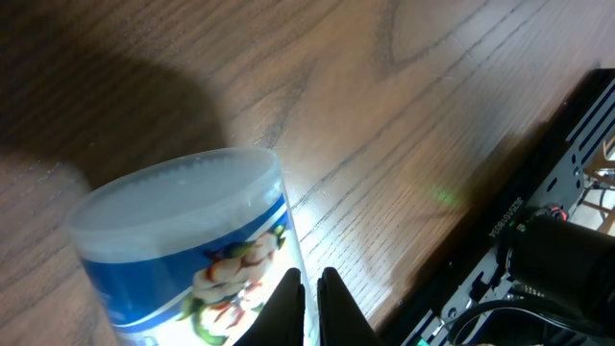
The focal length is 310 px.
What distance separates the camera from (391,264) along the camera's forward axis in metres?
0.244

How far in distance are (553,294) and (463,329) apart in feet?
0.240

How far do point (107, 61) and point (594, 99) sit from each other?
0.394 m

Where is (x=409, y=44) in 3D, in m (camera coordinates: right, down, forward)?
(0.063, -0.082, 0.198)

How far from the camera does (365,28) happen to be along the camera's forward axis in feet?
0.592

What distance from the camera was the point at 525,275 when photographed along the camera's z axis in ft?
0.826

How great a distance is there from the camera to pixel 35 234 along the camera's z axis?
0.131 m

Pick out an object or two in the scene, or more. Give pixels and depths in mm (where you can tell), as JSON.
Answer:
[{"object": "tub", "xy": [183, 251], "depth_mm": 104}, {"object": "lid", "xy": [178, 187]}]

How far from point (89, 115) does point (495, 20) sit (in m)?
0.266

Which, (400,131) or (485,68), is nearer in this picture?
(400,131)

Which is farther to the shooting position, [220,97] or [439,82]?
[439,82]

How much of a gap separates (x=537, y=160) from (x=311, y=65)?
24.3 centimetres

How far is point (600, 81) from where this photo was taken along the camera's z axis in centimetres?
31.0

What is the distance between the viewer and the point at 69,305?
0.144 metres

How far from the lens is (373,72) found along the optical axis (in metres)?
0.190

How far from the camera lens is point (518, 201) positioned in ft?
0.868

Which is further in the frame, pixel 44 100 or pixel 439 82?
pixel 439 82

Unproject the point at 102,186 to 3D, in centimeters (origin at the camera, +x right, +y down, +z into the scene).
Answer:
(-9.2, 0.6, 13.8)
